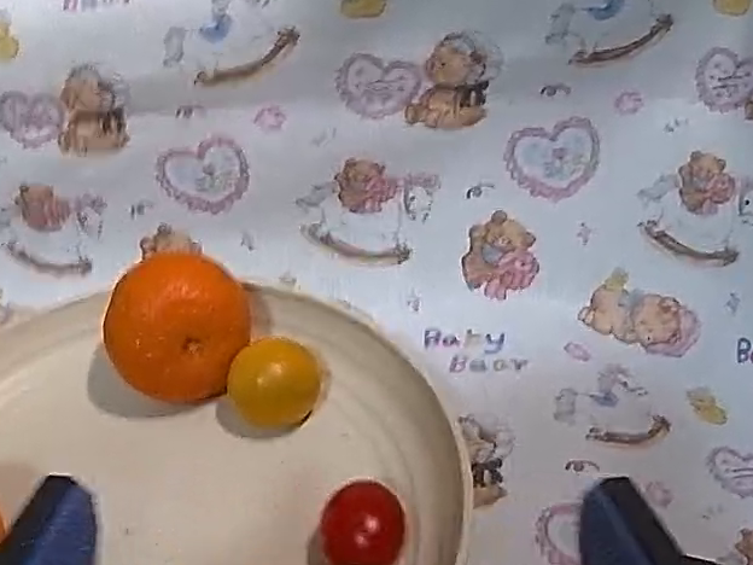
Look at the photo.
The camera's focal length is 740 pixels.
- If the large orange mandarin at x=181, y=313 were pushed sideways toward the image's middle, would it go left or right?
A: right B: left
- A
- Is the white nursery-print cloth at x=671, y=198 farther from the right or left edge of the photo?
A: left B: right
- A
